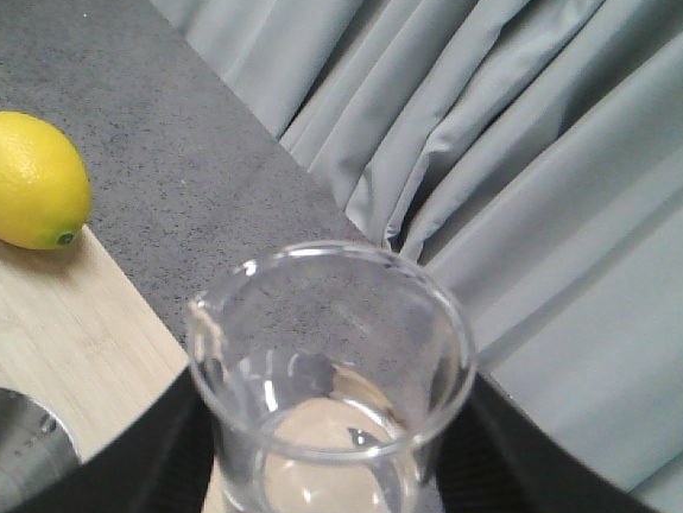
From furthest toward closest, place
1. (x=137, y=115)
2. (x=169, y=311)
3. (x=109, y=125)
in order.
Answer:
1. (x=137, y=115)
2. (x=109, y=125)
3. (x=169, y=311)

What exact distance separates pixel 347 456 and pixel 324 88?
61.6 cm

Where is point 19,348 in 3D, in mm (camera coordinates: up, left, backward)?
(-46, 161, -293)

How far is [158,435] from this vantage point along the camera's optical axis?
0.279 ft

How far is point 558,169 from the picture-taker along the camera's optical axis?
20.99 inches

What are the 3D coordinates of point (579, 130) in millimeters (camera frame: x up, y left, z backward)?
(113, -211, -522)

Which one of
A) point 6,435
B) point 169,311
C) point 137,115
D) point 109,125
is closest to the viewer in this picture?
point 6,435

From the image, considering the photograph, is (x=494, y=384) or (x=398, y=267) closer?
(x=398, y=267)

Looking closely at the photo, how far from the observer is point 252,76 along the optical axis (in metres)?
0.69

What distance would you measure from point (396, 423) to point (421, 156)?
47.3 centimetres

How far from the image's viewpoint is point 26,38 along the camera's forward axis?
20.36 inches

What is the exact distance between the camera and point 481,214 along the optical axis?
1.900ft

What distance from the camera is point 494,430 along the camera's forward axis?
3.48 inches

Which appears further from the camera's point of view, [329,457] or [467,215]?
[467,215]

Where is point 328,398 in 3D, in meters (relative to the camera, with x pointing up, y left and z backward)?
(-0.032, 0.003, -0.133)

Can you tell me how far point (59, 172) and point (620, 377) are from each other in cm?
50.1

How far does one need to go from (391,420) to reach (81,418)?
0.706 feet

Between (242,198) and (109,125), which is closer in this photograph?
(109,125)

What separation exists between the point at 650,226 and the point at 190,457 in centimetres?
55.8

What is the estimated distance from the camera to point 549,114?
0.53 metres

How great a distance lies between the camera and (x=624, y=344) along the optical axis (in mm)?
559

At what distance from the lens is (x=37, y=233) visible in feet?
1.00

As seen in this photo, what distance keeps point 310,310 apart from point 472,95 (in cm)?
47.5
